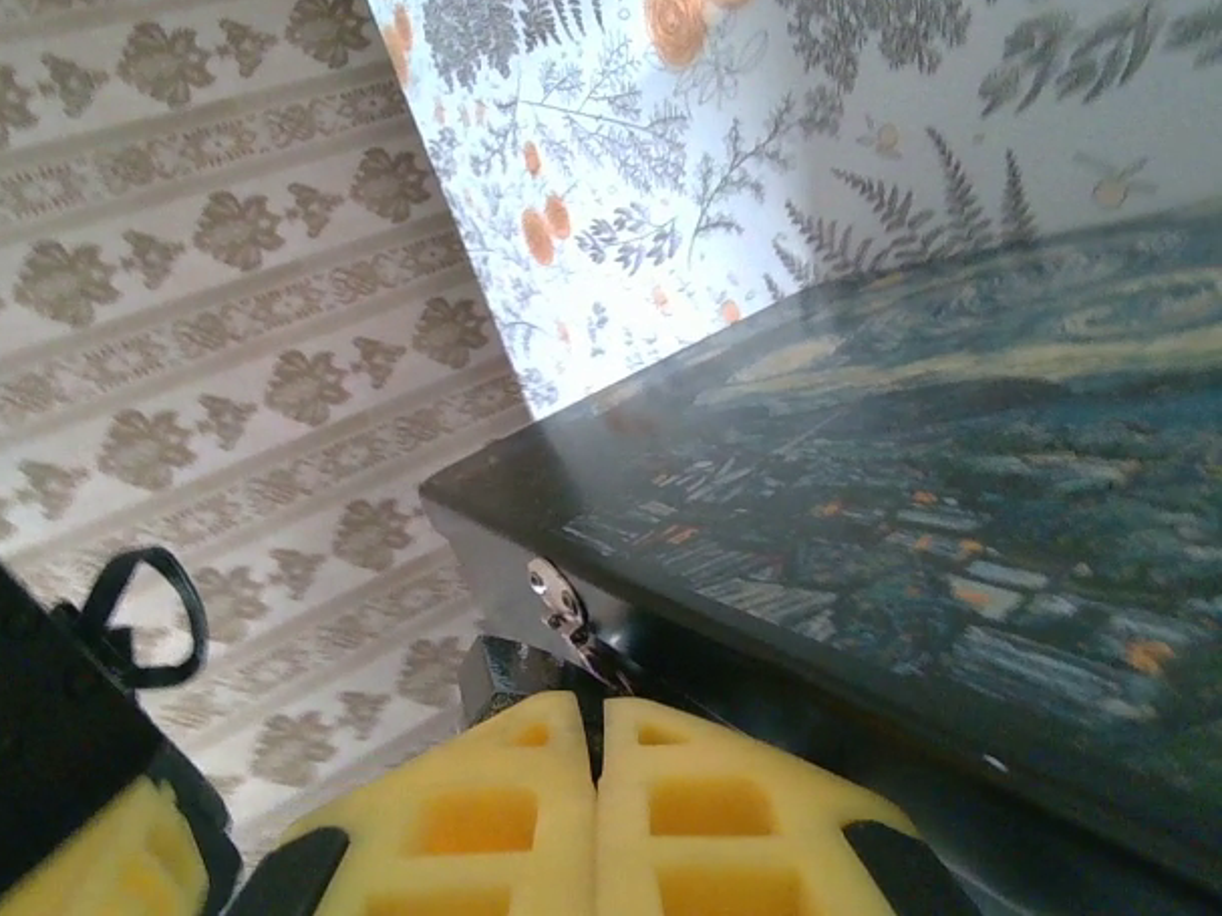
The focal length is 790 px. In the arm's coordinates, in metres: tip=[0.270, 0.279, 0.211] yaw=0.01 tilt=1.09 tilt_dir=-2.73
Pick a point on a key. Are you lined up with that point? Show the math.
Key: pixel (564, 606)
Spot straight below the gripper: (716, 661)
Gap right in the image ~ -0.032 m
Gap up in the image ~ -0.027 m, ignoring height (the point only appears above the landing spot because of the viewpoint)
Image right, in the arm's axes = (cos(yaw), sin(yaw)) = (cos(0.01), sin(0.01)) = (1.000, 0.010)
Image up, in the arm's axes = (-sin(yaw), cos(yaw)) = (-0.010, 1.000)
Move = gap right * image right + gap up * image up = -0.032 * (1.000, 0.010) + (-0.027) * (-0.010, 1.000) = (-0.032, -0.027) m
New position = tip + move = (0.270, 0.279) + (-0.032, -0.027) = (0.238, 0.252) m
Length of the move = sqrt((-0.032)**2 + (-0.027)**2) = 0.042 m
Lined up (within 0.02 m)? 0.042 >= 0.02, so no
